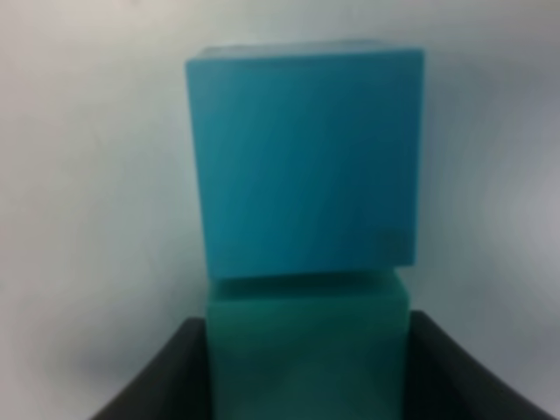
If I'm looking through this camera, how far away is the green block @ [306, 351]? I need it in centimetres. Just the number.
11.3

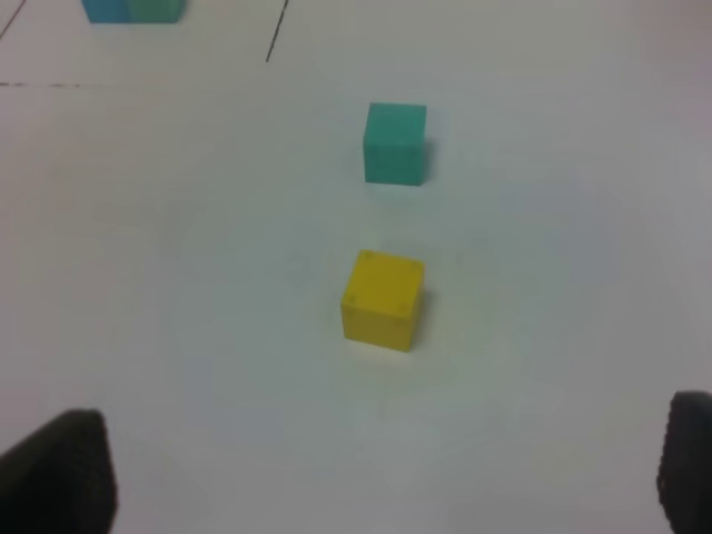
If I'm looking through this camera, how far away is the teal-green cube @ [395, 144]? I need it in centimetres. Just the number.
45.9

